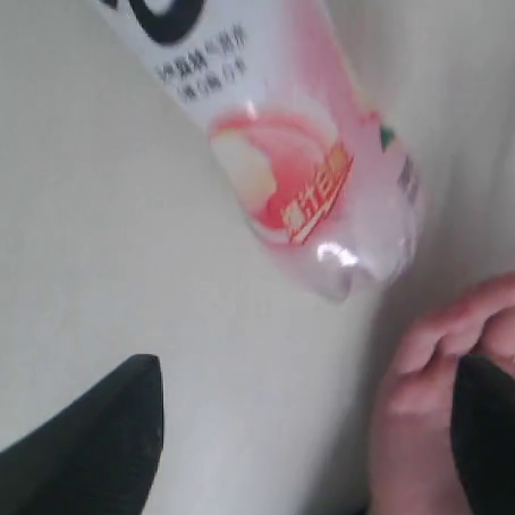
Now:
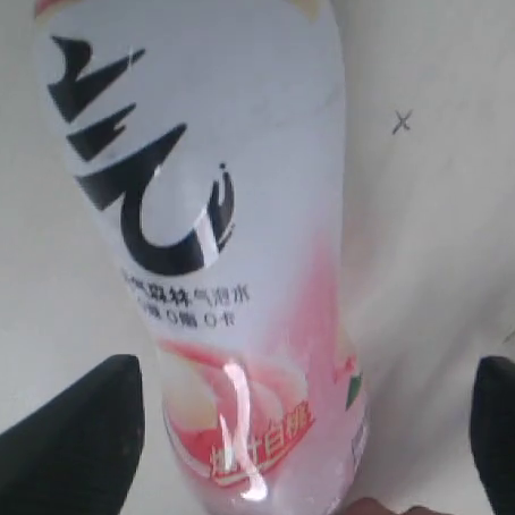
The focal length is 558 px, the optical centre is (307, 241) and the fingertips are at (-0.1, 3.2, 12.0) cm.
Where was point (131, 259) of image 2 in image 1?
[152, 38]
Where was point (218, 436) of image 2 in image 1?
[281, 195]
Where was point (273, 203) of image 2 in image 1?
out of view
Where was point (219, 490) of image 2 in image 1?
[300, 248]
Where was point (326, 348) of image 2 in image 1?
[342, 93]
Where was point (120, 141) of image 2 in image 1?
out of view
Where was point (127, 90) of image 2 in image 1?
out of view
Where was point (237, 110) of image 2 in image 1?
out of view
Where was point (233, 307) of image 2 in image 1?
[239, 51]
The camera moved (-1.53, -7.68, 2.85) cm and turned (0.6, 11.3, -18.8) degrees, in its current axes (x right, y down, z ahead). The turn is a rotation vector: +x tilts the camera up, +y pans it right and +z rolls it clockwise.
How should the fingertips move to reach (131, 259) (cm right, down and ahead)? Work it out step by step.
Same point in image 1: (152, 38)
Lens distortion: small
Corrected for the turn = (152, 38) rotated by (-0.6, -11.3, 18.8) degrees = (108, -28)
Shift in y = -28 − 259 = -287 px
Pixels from centre = -28 − 241 = -269 px
Depth = (focal length × move down − pixels from centre × move ahead) / shift = (558 × (-7.68) − (-269) × 2.85) / (-287) = (-4285.44 − (-766.65)) / (-287) = -3518.79 / (-287) = 12.3 cm
Right of the camera = (x − centre x) × depth / focal length = (131 − 307) × 12.3 / 558 = -3.9 cm
Down from the camera = (y − centre y) × depth / focal length = (259 − 241) × 12.3 / 558 = 0.4 cm
From the fingertips = (right, down, depth) − fingertips = (-3.9, 0.4, 12.3) − (-0.1, 3.2, 12.0) = (-3.8, -2.8, 0.3) cm
Between the fingers? no
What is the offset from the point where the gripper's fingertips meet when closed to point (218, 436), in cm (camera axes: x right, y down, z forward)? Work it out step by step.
Same point in image 1: (281, 195)
Lens distortion: small
Corrected for the turn = (281, 195) rotated by (-0.6, -11.3, 18.8) degrees = (186, 175)
Shift in y = 175 − 436 = -261 px
Pixels from centre = 175 − 241 = -66 px
Depth = (focal length × move down − pixels from centre × move ahead) / shift = (558 × (-7.68) − (-66) × 2.85) / (-261) = (-4285.44 − (-188.1)) / (-261) = -4097.34 / (-261) = 15.7 cm
Right of the camera = (x − centre x) × depth / focal length = (218 − 307) × 15.7 / 558 = -2.5 cm
Down from the camera = (y − centre y) × depth / focal length = (436 − 241) × 15.7 / 558 = 5.5 cm
From the fingertips = (right, down, depth) − fingertips = (-2.5, 5.5, 15.7) − (-0.1, 3.2, 12.0) = (-2.4, 2.3, 3.7) cm
Between the fingers? no
